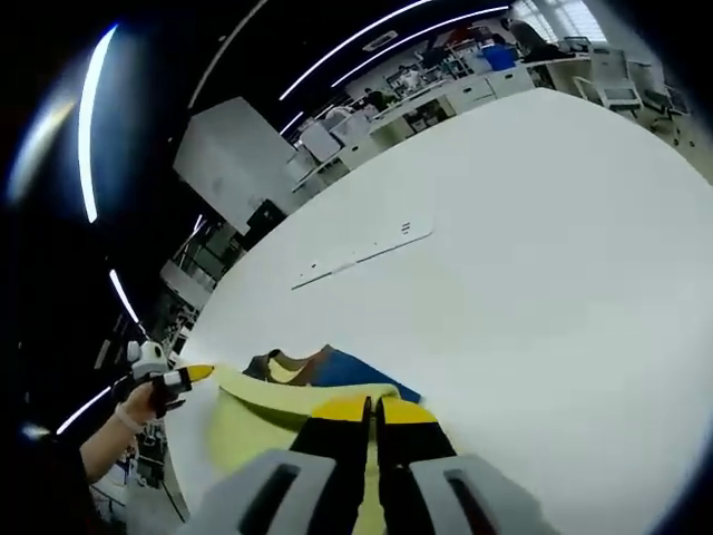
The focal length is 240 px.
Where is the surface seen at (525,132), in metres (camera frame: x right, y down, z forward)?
(0.284, -0.279, 0.287)

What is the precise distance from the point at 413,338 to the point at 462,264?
0.085 metres

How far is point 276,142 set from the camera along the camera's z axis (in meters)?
2.618

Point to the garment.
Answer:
(251,429)

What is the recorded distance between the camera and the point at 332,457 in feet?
0.200

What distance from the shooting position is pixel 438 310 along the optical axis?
0.199 m

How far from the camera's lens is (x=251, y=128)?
7.563 ft

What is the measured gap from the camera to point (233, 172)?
218.0cm

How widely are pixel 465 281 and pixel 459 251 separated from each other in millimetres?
42

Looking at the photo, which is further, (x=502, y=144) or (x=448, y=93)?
(x=448, y=93)

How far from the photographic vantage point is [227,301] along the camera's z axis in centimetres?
86.7

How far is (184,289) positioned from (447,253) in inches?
254.86

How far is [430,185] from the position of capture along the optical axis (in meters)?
0.364

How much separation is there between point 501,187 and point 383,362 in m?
0.249

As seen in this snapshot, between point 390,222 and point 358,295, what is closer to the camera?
point 358,295

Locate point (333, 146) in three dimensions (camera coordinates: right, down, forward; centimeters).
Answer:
(-34.3, -135.7, 198.9)

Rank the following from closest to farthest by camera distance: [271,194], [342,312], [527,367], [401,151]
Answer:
[527,367] < [342,312] < [401,151] < [271,194]

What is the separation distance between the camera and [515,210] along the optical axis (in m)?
0.208
